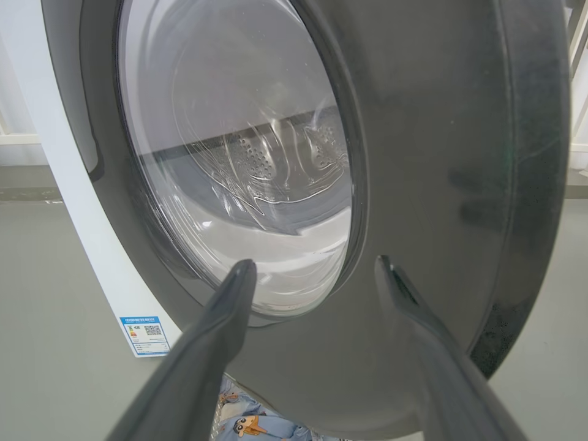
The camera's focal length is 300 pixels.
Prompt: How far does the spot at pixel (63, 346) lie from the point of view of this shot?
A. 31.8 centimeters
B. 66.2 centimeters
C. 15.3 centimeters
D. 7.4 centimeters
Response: B.

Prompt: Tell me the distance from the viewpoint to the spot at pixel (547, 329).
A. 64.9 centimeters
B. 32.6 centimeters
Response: A.

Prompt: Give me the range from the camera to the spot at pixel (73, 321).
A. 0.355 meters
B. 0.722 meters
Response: B.

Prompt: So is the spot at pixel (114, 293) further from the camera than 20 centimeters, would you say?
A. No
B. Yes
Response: B.

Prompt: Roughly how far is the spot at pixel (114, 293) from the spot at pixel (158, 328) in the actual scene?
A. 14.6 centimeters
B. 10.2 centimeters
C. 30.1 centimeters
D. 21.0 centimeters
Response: B.

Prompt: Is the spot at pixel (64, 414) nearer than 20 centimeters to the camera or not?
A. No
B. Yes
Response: A.

